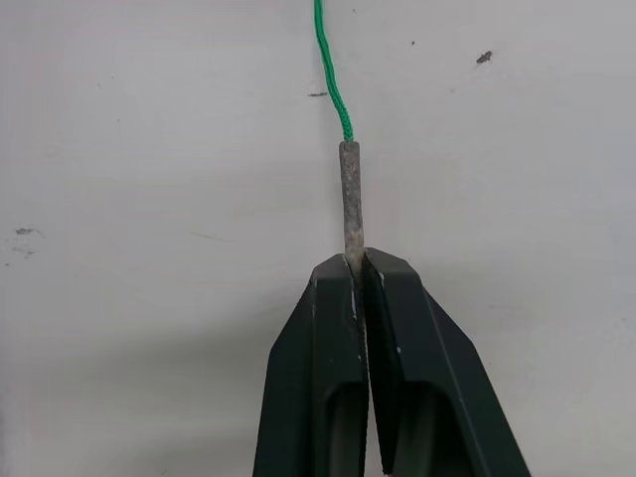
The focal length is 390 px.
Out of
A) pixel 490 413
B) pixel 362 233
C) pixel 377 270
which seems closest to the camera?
pixel 490 413

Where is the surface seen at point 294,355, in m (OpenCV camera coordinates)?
(-0.004, 0.021, 0.067)

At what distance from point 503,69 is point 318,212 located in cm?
8.4

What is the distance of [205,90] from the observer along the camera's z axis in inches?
4.77

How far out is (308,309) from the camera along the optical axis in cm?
7.4

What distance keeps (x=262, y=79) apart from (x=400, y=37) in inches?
1.94

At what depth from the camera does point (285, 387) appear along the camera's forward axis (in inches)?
2.45

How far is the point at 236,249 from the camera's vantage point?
11.4cm

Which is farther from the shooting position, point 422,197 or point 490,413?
point 422,197

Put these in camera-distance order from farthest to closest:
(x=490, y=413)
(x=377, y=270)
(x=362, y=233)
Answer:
(x=362, y=233)
(x=377, y=270)
(x=490, y=413)

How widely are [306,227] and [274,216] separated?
0.010m

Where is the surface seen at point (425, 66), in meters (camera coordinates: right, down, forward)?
(0.036, -0.056, 0.128)

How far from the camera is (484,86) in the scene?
13.0 centimetres

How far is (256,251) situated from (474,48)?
0.337ft

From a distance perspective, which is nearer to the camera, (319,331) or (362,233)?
(319,331)

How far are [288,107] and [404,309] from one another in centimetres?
7.7

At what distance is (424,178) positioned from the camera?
116mm

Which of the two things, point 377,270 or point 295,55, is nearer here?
point 377,270

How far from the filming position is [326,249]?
0.112 m

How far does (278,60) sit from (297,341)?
0.304ft

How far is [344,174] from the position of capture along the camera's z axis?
108 millimetres

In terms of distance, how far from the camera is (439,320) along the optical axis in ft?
0.229

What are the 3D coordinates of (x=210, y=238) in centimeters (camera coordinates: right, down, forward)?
(-3.2, 0.1, 11.5)
